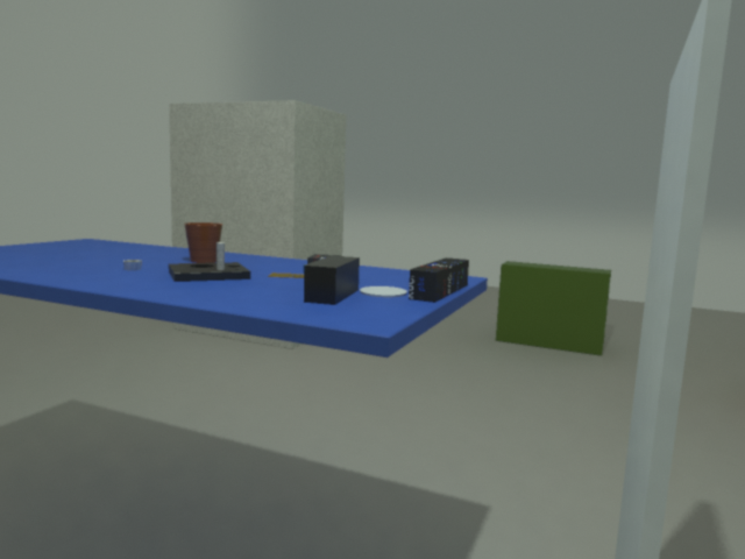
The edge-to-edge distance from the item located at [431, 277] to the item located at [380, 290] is 1.9cm.
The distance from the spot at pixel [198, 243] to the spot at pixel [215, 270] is 22.5cm.
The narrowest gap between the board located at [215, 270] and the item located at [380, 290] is 23.5cm.
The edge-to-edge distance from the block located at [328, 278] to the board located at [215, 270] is 17.6cm.
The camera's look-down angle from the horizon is 9°.
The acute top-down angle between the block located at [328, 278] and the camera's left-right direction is 76°.
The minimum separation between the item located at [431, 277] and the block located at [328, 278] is 10.3cm.
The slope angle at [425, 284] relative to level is 90°.
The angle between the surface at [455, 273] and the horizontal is 89°.
